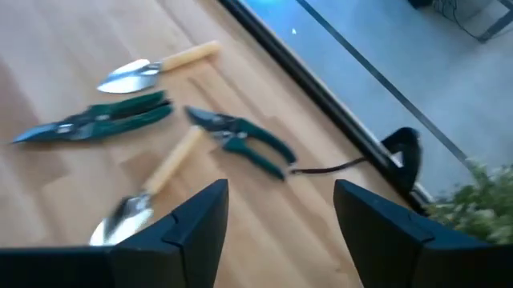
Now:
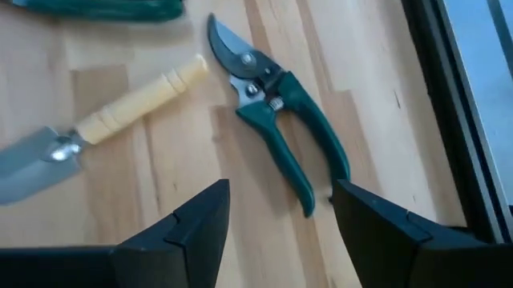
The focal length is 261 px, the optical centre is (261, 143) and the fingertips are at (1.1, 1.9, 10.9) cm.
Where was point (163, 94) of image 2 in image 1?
[182, 155]
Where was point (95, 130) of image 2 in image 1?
[155, 184]
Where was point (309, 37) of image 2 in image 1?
[242, 98]
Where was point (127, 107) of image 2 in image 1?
[166, 167]
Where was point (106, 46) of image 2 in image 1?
[134, 144]
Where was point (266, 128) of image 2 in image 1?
[243, 149]
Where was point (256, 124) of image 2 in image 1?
[236, 149]
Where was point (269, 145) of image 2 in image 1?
[248, 157]
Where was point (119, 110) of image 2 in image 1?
[162, 170]
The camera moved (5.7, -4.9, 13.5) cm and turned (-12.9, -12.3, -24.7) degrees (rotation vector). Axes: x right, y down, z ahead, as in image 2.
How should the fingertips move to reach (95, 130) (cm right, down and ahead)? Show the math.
Same point in image 1: (155, 184)
Lens distortion: small
Without the rotation = (155, 184) rotated by (12.9, 12.3, 24.7) degrees = (219, 92)
Parallax in x = 219 - 95 = 124 px
Pixels from centre = 219 - 261 = -42 px
Depth = (focal length × move right - pixels from centre × move ahead) / parallax = (261 × 5.7 - (-42) × 13.5) / 124 = (1487.7 - (-567)) / 124 = 2054.7 / 124 = 16.6 cm
Right of the camera = (x - centre x) × depth / focal length = (95 - 261) × 16.6 / 261 = -10.6 cm
Down from the camera = (y - centre y) × depth / focal length = (130 - 143) × 16.6 / 261 = -0.8 cm
Offset = (right, down, depth) - fingertips = (-10.6, -0.8, 16.6) - (1.1, 1.9, 10.9) = (-11.7, -2.7, 5.7) cm
Between the fingers? no
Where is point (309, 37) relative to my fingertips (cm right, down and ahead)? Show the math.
Same point in image 1: (242, 98)
Lens distortion: small
Without the rotation = (242, 98) rotated by (12.9, 12.3, 24.7) degrees = (333, 43)
Parallax in x = 333 - 309 = 24 px
Pixels from centre = 333 - 261 = 72 px
Depth = (focal length × move right - pixels from centre × move ahead) / parallax = (261 × 5.7 - 72 × 13.5) / 24 = (1487.7 - 972) / 24 = 515.7 / 24 = 21.5 cm
Right of the camera = (x - centre x) × depth / focal length = (309 - 261) × 21.5 / 261 = 4.0 cm
Down from the camera = (y - centre y) × depth / focal length = (37 - 143) × 21.5 / 261 = -8.7 cm
Offset = (right, down, depth) - fingertips = (4.0, -8.7, 21.5) - (1.1, 1.9, 10.9) = (2.9, -10.6, 10.6) cm
Between the fingers? no
